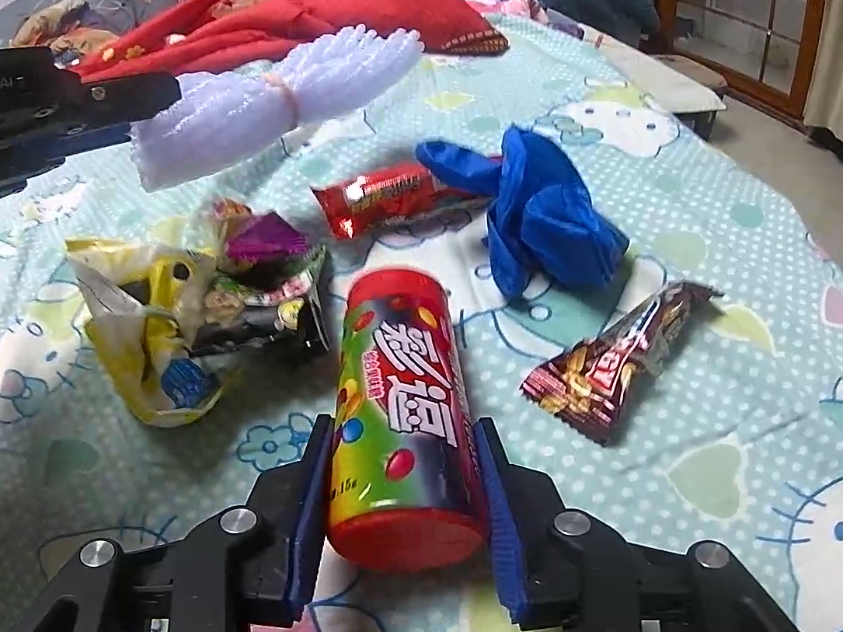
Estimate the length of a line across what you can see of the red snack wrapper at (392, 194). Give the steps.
True size ≈ 2.5 cm
Edge pixels: (385, 168), (400, 221)
Size in pixels = √((400 − 385)² + (221 − 168)²) = 55 px
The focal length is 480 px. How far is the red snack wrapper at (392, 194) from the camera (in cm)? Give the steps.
Distance from the camera = focal length × true size / size in pixels = 480 × 2.5 / 55 = 21.8 cm
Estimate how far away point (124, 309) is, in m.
0.158
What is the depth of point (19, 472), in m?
0.140
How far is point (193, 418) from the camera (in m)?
0.141
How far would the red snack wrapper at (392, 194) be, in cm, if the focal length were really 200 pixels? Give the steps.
Distance from the camera = focal length × true size / size in pixels = 200 × 2.5 / 55 = 9.1 cm
